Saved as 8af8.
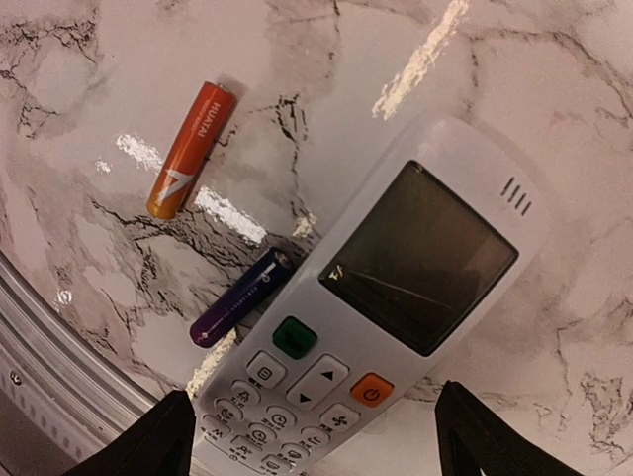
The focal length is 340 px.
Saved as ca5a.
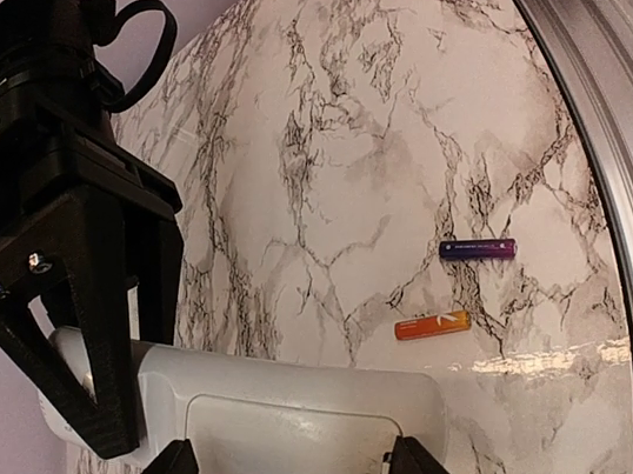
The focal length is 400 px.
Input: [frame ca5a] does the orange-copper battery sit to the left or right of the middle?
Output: Right
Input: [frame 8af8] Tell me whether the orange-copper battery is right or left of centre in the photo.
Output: Left
